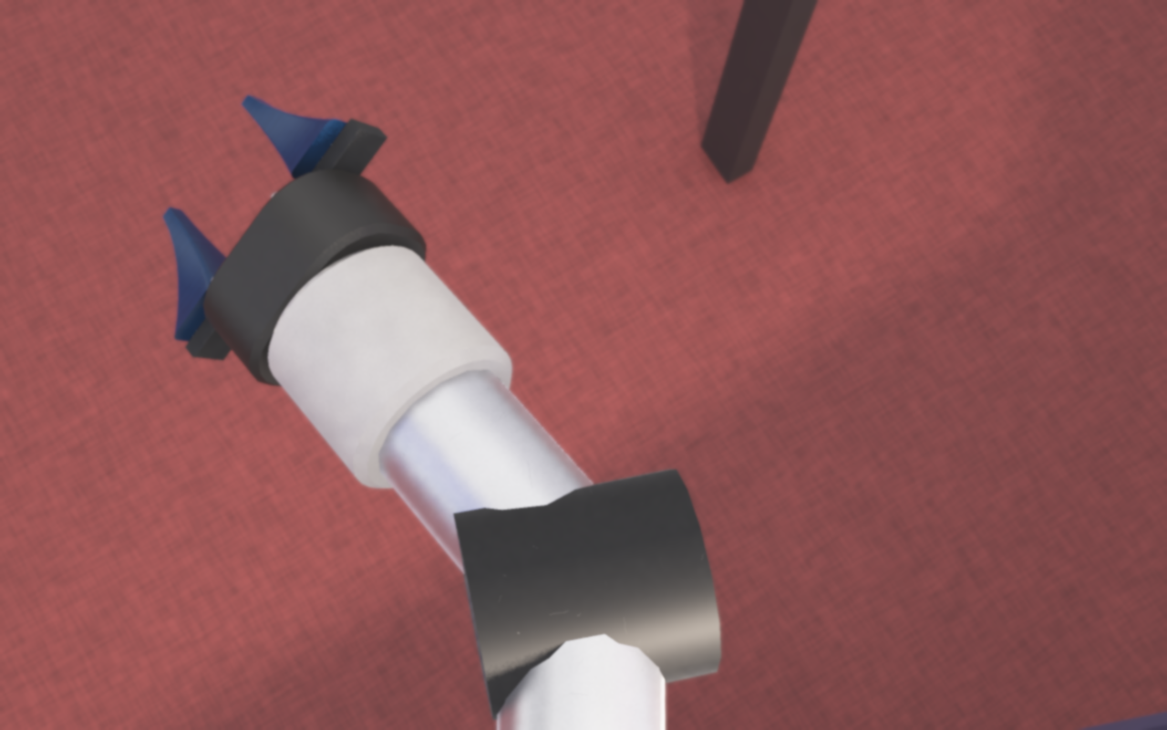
Q: Please tell me the depth of the spot at (174, 416) as seen from the camera. A rough figure will do. Tell me briefly.
A: Its depth is about 1.5 m.
Q: 2.3 m — is the spot at (47, 526) closer than that to the camera?
A: yes
Q: Find the depth of the spot at (666, 453). A rough figure will do. Tell me briefly.
A: About 1.5 m from the camera.
Q: Order the spot at (528, 142) and the spot at (391, 363) by distance to the camera: which is closest? Tell me briefly.
A: The spot at (391, 363) is the nearer one.
Q: depth from camera for the spot at (56, 425)
A rough figure will do. Tell me briefly.
A: Around 1.5 m.
Q: What's the distance to the spot at (30, 351) from the camera position? A rough figure will do. Tell me briefly.
A: Somewhere near 1.5 m.
